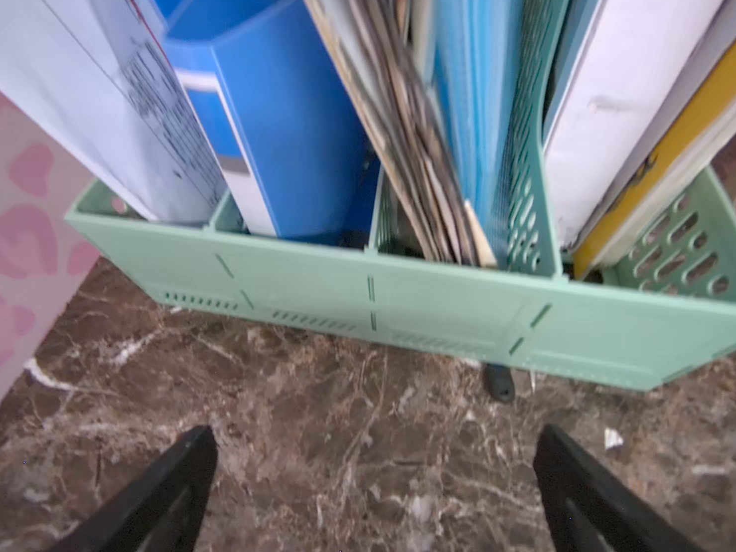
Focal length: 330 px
<question>Figure out if the end effector must move up or down in its own image frame to point at the organizer at [656, 306].</question>
<answer>up</answer>
<question>Q: lateral offset of the organizer at [656, 306] from the end effector's fingertips. Give it in inches.</question>
<answer>right 4 in</answer>
